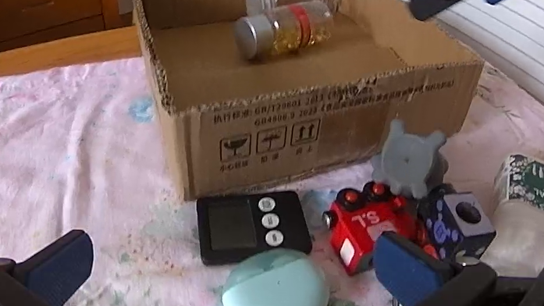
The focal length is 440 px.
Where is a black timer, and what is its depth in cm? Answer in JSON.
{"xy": [251, 228], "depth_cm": 26.8}
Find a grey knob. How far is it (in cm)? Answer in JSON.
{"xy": [409, 160], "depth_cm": 24.6}
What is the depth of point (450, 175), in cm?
31.7
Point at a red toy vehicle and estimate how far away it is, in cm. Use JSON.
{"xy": [367, 224], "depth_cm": 24.6}
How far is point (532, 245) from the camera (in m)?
0.228
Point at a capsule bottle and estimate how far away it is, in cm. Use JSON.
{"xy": [284, 29], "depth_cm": 39.5}
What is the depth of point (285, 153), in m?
0.292
